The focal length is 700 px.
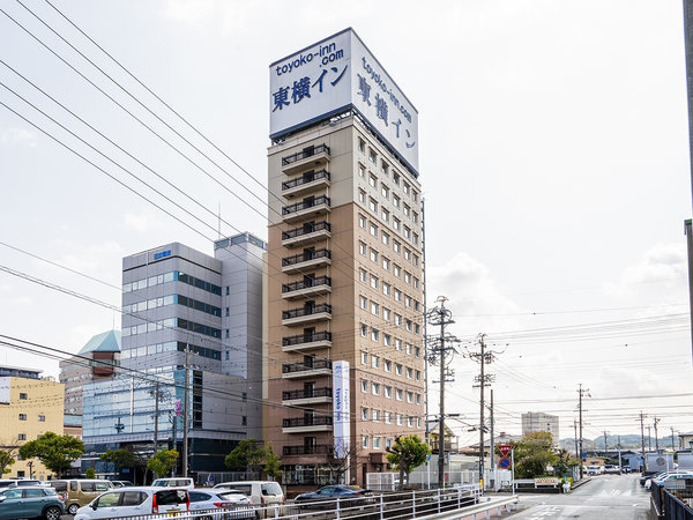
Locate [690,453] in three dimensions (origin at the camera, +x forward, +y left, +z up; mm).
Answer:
(70000, -34454, -19398)

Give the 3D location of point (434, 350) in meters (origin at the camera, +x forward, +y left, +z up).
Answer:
(51.12, -6.47, -6.64)

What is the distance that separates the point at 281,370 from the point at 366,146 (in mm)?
26937

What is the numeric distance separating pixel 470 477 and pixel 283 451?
19.4 meters

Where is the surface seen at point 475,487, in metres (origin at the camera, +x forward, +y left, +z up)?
(41.19, -7.60, -13.39)

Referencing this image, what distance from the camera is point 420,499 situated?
31406 mm

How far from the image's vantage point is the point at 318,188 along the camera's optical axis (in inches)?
3041

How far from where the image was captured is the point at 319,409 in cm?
7162

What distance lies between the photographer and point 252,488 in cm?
3759

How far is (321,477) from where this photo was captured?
67.1m

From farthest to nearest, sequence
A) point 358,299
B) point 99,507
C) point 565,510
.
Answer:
point 358,299 > point 565,510 > point 99,507

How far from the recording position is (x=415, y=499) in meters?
31.0

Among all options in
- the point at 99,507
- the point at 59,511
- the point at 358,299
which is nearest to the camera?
the point at 99,507

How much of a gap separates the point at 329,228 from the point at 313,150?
9718 mm

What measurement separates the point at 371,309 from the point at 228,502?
1850 inches

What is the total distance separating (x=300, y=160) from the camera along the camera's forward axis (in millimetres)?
78625

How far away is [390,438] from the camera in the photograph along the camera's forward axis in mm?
74938

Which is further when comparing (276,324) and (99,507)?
(276,324)

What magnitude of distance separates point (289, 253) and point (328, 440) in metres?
21.4

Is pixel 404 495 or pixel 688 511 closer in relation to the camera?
pixel 688 511

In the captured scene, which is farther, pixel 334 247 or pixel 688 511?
pixel 334 247

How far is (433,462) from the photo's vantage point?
74500mm

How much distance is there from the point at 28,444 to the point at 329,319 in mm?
33842
